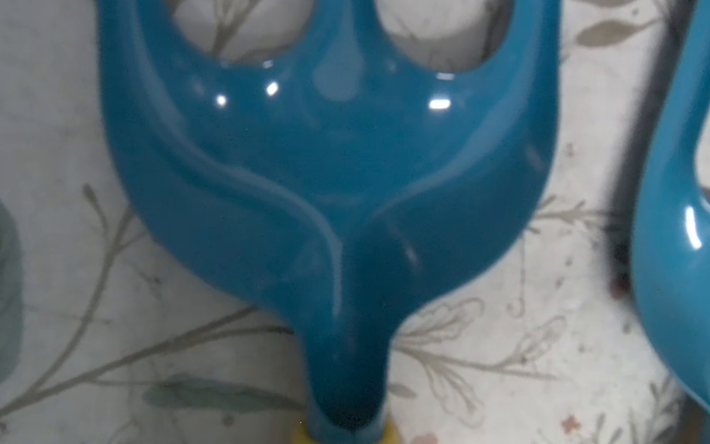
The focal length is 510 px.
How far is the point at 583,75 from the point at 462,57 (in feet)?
0.08

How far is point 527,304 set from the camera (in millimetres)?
99

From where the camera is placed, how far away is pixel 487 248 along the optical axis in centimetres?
9.3

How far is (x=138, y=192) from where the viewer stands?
8.1cm

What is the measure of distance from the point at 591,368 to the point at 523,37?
62 mm

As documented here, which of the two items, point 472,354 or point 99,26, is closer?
point 99,26

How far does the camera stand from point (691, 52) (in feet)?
0.30

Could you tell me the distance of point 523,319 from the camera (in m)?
0.10

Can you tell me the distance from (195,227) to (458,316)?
0.05 metres

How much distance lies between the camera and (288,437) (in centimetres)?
9.4

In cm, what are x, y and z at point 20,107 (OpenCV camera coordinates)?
(-5.1, -1.6, 7.6)

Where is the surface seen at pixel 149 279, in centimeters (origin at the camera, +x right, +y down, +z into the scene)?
(-3.5, 0.9, 8.4)

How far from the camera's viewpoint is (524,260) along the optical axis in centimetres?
9.7

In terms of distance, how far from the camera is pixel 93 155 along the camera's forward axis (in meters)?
0.08

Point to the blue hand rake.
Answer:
[333, 179]

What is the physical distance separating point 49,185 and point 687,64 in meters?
0.11
